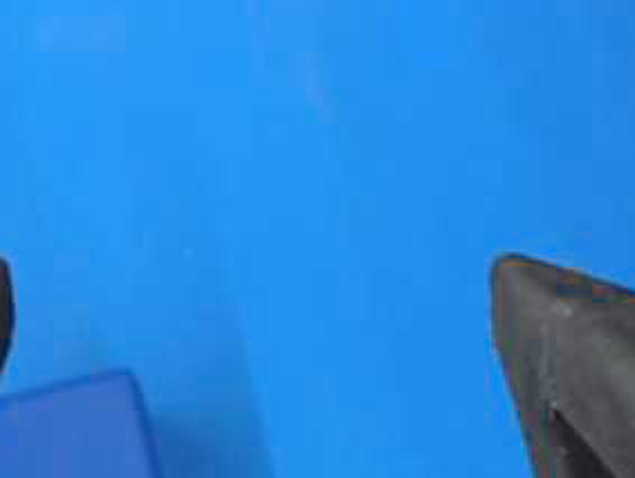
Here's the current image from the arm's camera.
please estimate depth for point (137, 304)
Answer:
15.1in
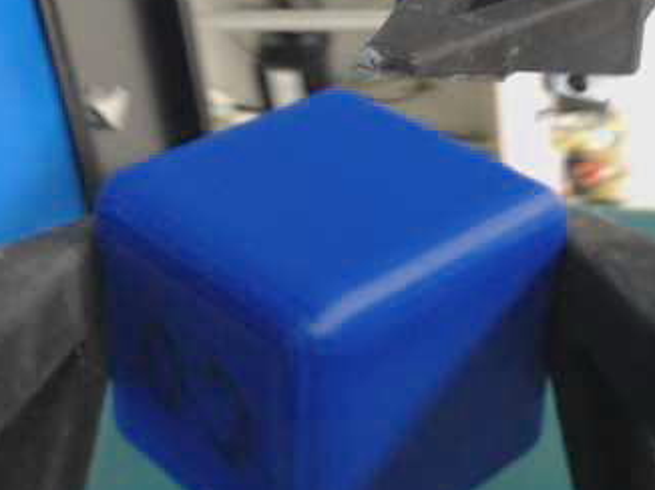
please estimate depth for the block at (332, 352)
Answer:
5.0in
